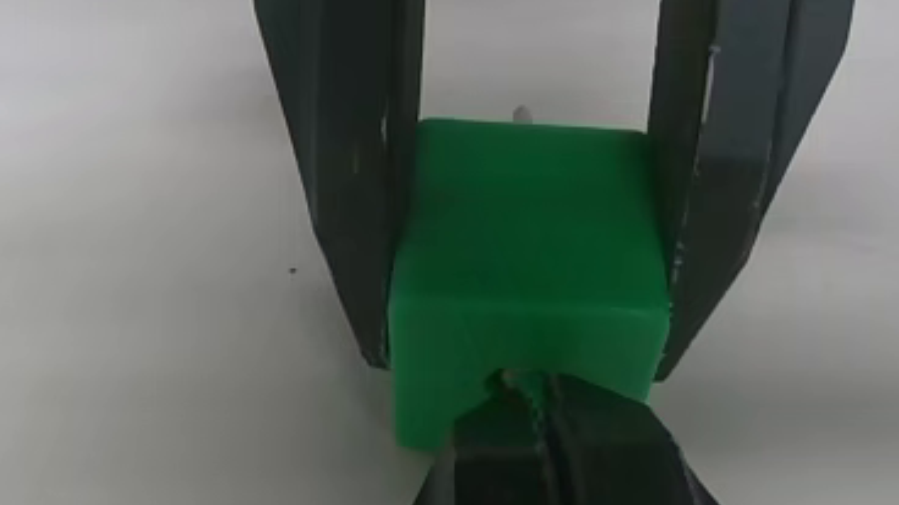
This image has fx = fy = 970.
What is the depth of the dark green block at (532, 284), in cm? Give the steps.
Real size: about 2.7 cm
Edges: (392, 284), (665, 284)
Apparent size = 665 - 392 = 273 px
Depth = focal length * real size / apparent size = 970 * 2.7 / 273 = 9.6 cm
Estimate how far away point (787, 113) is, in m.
0.093
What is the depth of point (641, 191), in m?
0.104
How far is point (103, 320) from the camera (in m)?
0.131
